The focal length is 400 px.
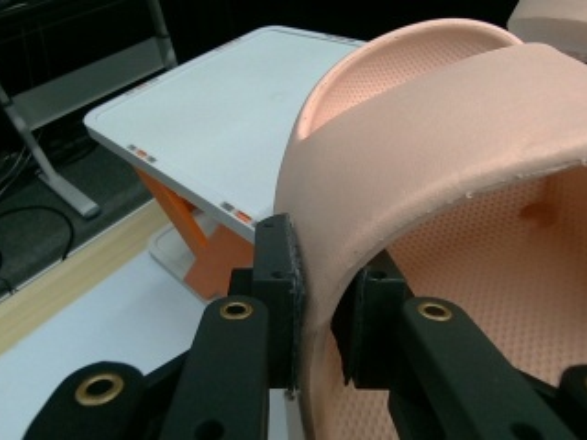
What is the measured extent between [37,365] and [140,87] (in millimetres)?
276

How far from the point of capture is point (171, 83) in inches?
14.37

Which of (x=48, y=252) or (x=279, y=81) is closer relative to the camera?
(x=279, y=81)

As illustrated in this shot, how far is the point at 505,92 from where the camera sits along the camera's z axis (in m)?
0.079

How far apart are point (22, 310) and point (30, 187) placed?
1570mm

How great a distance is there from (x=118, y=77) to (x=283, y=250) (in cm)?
197.2

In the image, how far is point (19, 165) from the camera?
1.786 meters

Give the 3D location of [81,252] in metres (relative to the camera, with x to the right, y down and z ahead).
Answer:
(-0.269, 0.041, 0.491)

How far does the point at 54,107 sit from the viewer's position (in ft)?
5.288

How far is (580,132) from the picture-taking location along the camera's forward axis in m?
0.066

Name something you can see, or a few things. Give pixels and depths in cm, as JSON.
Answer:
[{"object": "white platform", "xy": [226, 110], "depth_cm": 31.6}]

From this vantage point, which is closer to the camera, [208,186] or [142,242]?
[208,186]

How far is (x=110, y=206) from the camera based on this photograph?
158.3 centimetres

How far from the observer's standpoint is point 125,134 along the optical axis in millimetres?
304

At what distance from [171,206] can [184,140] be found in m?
0.050

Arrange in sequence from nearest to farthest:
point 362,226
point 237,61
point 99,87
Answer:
point 362,226, point 237,61, point 99,87

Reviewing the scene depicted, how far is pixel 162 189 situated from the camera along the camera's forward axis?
0.285 metres

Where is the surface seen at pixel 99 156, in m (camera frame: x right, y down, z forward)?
(-0.919, -0.301, 1.844)
